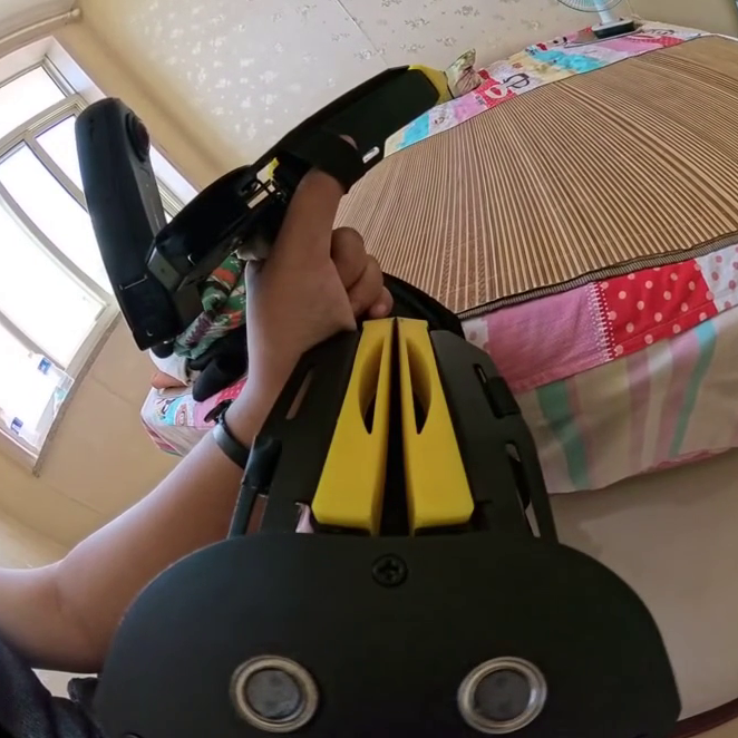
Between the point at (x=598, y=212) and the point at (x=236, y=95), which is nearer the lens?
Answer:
the point at (x=598, y=212)
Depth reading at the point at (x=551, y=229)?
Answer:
approximately 0.320 m
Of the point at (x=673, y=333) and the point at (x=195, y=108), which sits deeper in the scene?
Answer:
the point at (x=195, y=108)
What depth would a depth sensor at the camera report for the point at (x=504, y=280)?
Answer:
approximately 0.321 m
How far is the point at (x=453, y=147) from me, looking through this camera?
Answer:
approximately 0.659 m
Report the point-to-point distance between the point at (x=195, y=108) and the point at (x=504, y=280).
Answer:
approximately 2.382 m
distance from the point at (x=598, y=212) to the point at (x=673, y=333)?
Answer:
approximately 0.181 m
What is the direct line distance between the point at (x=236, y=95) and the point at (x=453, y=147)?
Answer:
approximately 1.681 m
